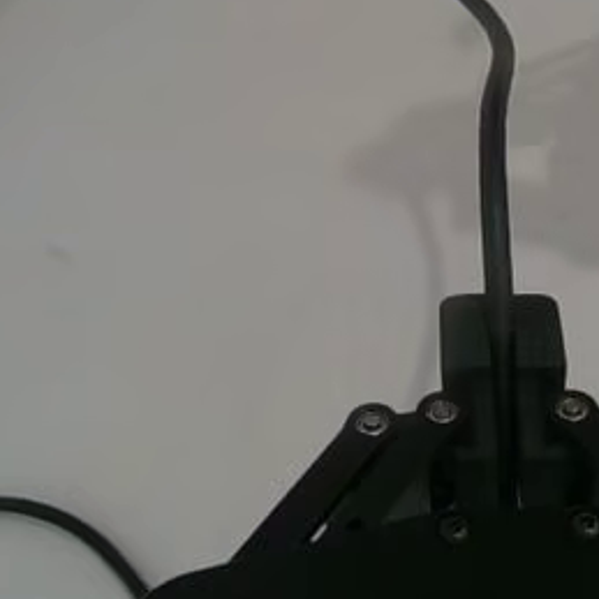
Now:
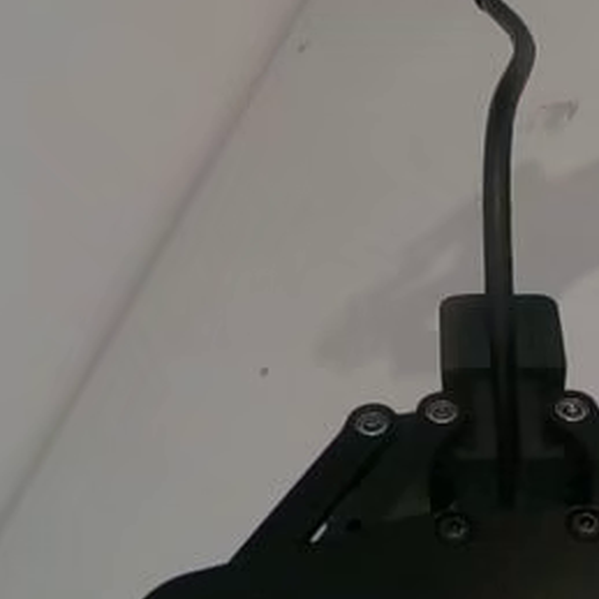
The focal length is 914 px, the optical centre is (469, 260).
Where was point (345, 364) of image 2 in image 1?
[145, 216]
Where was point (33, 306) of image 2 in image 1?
out of view
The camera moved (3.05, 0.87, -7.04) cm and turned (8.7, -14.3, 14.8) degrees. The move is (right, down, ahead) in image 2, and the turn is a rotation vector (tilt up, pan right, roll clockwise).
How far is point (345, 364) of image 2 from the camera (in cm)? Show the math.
In image 1: (145, 216)
Lens distortion: small
Corrected for the turn = (145, 216) rotated by (-8.7, 14.3, -14.8) degrees = (399, 405)
Shift in x = 399 - 345 = 54 px
Pixels from centre = 399 - 469 = -70 px
Depth = (focal length * move right - pixels from centre * move ahead) / shift = (914 * 3.05 - (-70) * (-7.04)) / 54 = (2787.7 - 492.8) / 54 = 2294.9 / 54 = 42.5 cm
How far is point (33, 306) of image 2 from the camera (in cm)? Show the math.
In image 1: out of view, so can't triangulate
Depth ~ 56.7 cm
